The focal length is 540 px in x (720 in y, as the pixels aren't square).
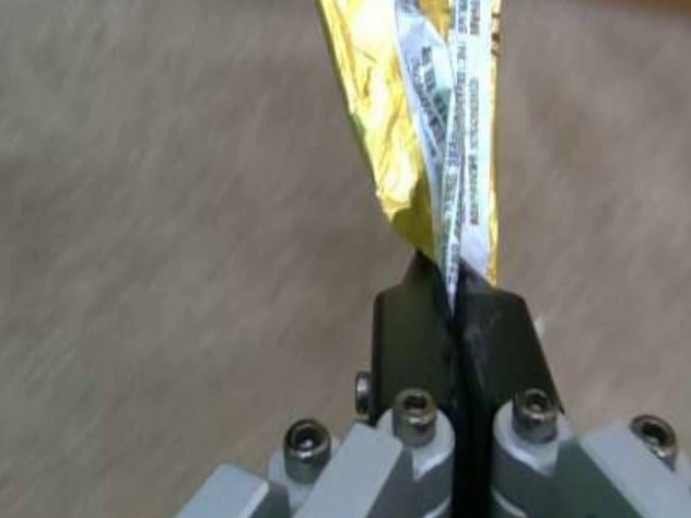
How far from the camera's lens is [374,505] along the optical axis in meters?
0.073

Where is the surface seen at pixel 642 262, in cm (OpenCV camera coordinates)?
(21.6, 0.2, 37.1)

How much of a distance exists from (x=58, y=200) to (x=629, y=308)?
0.331 meters

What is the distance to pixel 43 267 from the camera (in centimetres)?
22.5

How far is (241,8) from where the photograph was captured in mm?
346

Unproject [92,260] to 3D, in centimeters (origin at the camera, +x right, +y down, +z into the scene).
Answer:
(-10.5, 0.1, 23.2)

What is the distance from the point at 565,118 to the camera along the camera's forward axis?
0.425m

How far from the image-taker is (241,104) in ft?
1.005

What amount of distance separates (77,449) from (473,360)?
15.6 centimetres

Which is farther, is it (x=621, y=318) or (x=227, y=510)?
(x=621, y=318)

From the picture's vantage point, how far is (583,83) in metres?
0.464

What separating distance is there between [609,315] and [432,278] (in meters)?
0.251

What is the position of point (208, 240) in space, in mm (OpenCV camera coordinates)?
(-64, -6, 257)

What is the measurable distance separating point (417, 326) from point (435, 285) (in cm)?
1.4

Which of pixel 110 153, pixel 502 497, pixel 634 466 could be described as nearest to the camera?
pixel 634 466

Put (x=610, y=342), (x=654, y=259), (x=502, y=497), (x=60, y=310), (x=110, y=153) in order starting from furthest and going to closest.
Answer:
(x=654, y=259)
(x=610, y=342)
(x=110, y=153)
(x=60, y=310)
(x=502, y=497)

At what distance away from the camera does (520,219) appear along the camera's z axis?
345 mm

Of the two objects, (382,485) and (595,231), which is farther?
(595,231)

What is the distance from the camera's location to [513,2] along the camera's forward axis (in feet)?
1.578

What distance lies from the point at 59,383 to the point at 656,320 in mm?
346

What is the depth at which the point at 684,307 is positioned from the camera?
1.194 feet

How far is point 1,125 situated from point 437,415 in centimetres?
23.7

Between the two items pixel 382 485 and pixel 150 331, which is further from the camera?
pixel 150 331
